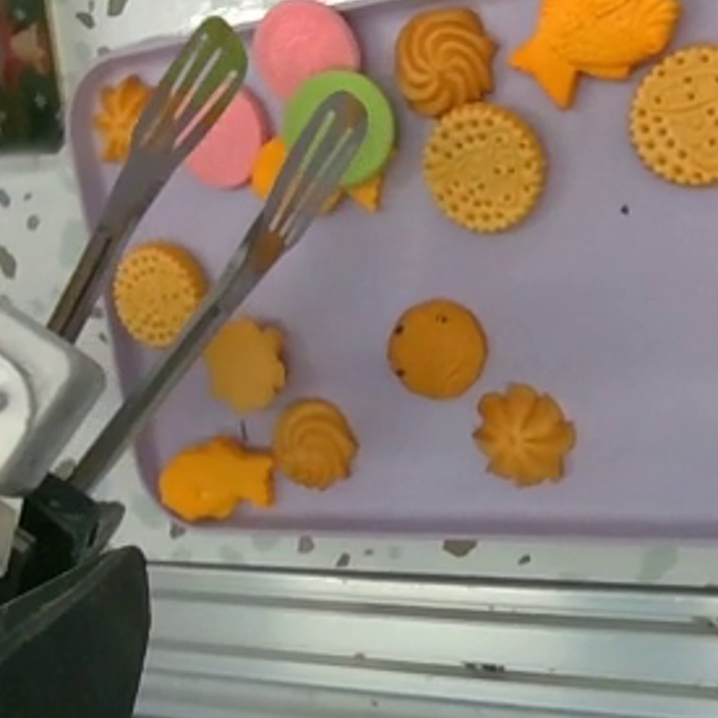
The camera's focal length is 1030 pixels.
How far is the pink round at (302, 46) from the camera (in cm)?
38.1
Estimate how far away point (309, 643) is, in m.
0.504
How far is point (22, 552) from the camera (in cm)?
27.6
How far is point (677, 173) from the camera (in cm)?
36.8
